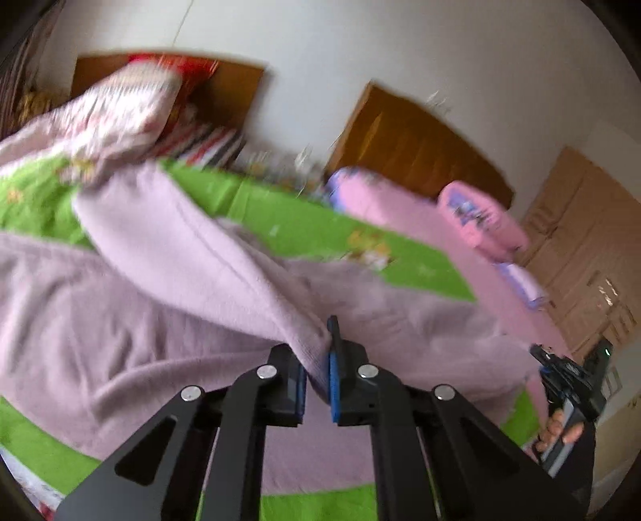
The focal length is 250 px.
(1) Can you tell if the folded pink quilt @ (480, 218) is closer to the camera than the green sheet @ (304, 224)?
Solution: no
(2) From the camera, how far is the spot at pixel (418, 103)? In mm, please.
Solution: 1281 millimetres
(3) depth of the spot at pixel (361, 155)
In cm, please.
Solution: 141.4 centimetres
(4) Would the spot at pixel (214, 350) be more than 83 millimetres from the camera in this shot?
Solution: yes
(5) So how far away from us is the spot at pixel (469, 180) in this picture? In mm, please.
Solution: 1629 millimetres
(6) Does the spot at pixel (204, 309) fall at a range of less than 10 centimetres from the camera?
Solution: no
